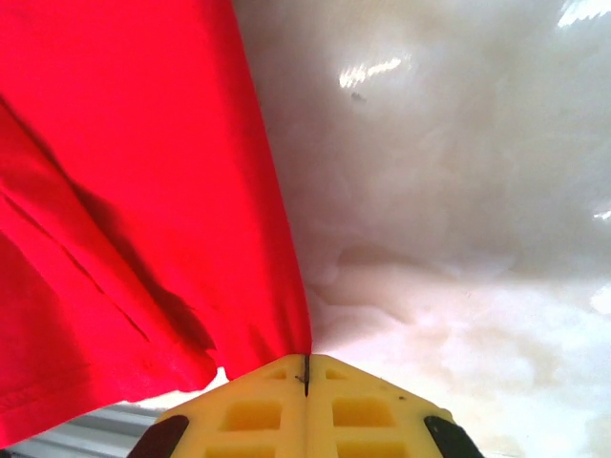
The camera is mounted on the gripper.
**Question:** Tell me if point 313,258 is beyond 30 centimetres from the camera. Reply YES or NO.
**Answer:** NO

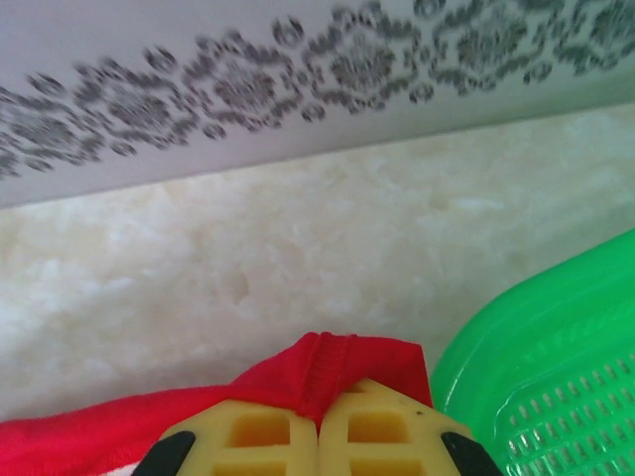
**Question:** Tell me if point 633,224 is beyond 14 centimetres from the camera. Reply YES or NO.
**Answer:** YES

